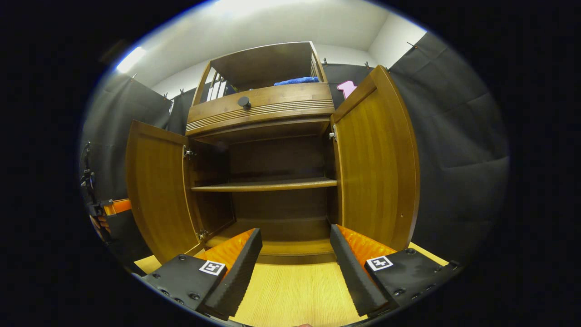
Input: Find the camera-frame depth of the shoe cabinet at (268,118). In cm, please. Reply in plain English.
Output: The depth of the shoe cabinet at (268,118) is 45.1 cm.
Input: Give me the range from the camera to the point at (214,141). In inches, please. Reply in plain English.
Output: The point at (214,141) lies at roughly 23.6 in from the camera.
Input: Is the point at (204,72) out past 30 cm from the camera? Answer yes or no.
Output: Yes.
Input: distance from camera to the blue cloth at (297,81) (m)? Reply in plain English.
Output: The range from the camera to the blue cloth at (297,81) is 0.483 m.
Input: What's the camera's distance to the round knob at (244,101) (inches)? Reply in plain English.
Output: From the viewpoint of this photo, the round knob at (244,101) is 16.7 in away.
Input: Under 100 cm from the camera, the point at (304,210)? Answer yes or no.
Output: Yes.
